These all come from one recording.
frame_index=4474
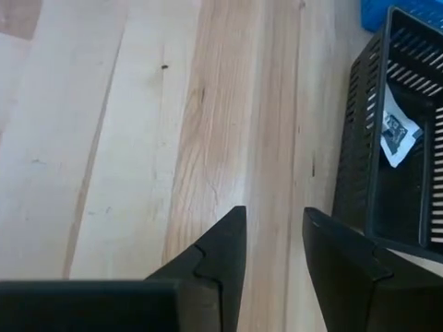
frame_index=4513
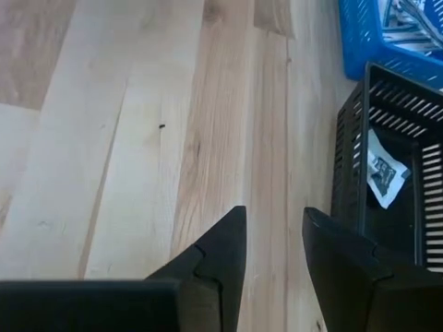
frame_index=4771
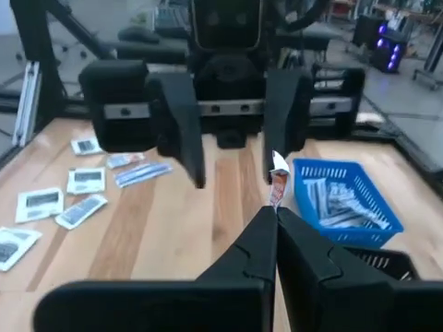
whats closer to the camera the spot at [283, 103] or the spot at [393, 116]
The spot at [283, 103]
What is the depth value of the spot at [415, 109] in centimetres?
318.4 centimetres
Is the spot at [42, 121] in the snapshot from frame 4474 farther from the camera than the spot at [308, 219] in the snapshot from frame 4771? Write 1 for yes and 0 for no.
0
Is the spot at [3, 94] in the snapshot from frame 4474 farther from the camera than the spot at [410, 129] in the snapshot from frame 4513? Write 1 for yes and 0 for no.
0
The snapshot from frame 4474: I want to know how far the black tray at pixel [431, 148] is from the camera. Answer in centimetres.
23.1 centimetres
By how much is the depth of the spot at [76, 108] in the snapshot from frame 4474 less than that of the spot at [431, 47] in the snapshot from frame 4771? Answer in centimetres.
408.4 centimetres
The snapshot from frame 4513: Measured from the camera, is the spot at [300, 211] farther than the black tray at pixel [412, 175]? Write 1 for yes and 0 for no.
0
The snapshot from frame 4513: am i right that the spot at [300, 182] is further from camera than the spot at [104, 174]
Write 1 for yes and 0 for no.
1
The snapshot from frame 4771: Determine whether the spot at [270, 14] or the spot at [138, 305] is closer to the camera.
The spot at [138, 305]
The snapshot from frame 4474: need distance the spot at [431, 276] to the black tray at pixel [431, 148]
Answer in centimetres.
22.0 centimetres
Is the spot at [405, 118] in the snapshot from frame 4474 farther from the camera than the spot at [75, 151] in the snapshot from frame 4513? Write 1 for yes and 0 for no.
1
